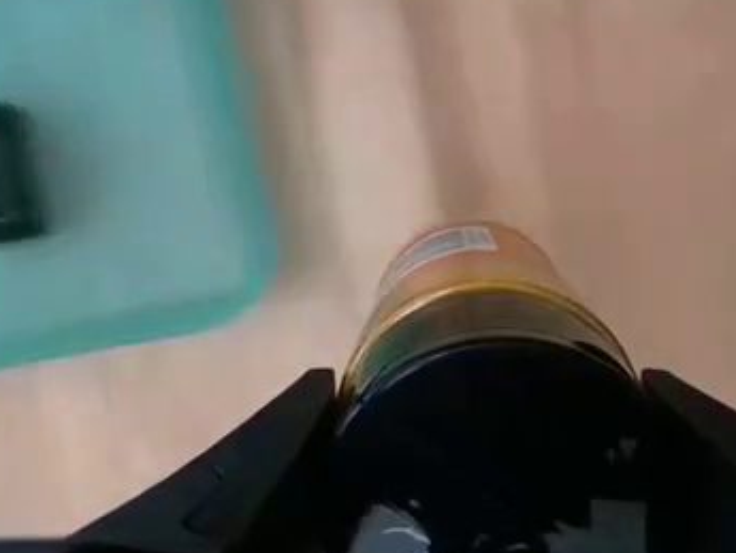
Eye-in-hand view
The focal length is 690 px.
Question: Please report the distance between the lens and the black lid @ (478, 447). Give it in inches. Digits only.
Answer: 3.0

Question: In terms of depth, which comes first from the camera: point (468, 430) or point (600, 165)?
Answer: point (468, 430)

Question: Point (216, 86): less than 22 inches from camera?
Answer: Yes

Question: Need the closer of point (218, 536) and point (90, 485) to the camera.
Answer: point (218, 536)

Question: please estimate depth for point (329, 131)
Give it in inches. Digits only.
Answer: 11.6

Question: Report the point-to-point distance between the black lid @ (478, 447) and point (619, 24). Give it in inches. Digits only.
Answer: 9.9

Question: Quick one: depth of point (619, 24) (inches)? Digits only.
Answer: 10.9

